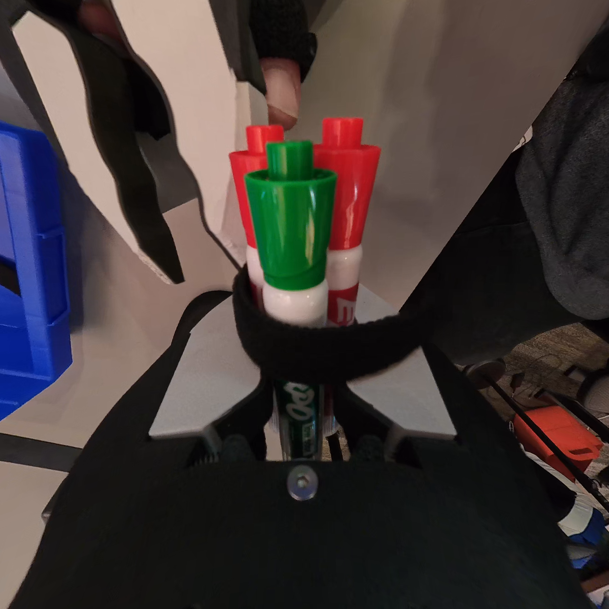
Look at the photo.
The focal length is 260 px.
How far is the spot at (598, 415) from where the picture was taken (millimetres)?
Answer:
1773 mm
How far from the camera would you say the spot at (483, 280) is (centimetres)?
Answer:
34.1 cm
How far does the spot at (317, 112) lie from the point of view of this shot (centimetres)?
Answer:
19.6 cm
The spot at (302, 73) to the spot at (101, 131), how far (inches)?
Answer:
2.9 in
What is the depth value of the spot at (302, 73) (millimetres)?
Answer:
95 mm
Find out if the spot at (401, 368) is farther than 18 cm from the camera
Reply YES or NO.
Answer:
NO
